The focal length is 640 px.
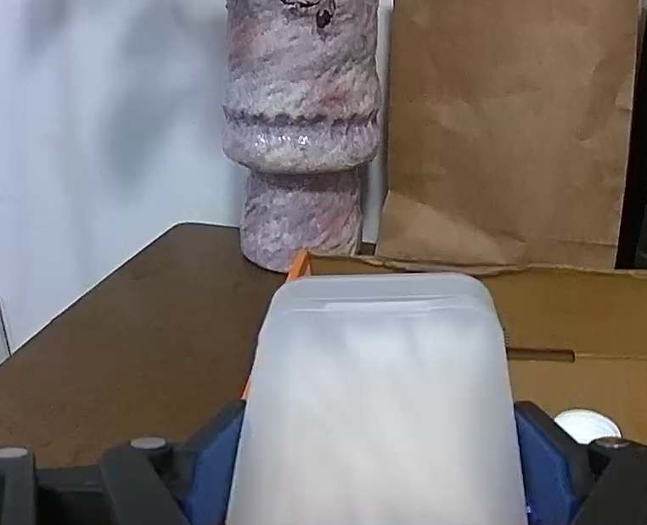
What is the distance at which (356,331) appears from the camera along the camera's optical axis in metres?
0.150

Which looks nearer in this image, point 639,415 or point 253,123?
point 639,415

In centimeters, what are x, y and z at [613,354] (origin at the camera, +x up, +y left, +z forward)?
(-6.8, -20.8, 42.1)

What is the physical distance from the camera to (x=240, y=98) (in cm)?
48.6

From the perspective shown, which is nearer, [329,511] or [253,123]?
[329,511]

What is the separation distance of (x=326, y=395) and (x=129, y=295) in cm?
41.0

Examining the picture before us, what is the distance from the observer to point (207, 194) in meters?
0.677

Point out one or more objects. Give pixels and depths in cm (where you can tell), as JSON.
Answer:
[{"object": "translucent white plastic box", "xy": [379, 421], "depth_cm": 12.5}, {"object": "open cardboard box", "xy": [633, 371], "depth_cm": 40.4}, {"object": "white round lid", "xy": [582, 423]}, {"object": "brown paper bag", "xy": [506, 125], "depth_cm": 48.7}]

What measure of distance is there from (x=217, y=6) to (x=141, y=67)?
0.112 meters

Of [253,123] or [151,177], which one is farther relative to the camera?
[151,177]

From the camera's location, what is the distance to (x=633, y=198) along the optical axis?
1.522 ft

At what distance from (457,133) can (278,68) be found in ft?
0.515

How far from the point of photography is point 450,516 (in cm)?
10.4

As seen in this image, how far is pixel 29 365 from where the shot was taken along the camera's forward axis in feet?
1.350

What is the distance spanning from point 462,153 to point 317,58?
14.6cm

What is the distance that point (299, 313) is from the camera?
0.157 metres

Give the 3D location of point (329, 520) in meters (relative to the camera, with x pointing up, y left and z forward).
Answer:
(-0.045, 0.000, 0.105)

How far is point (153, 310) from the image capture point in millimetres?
486
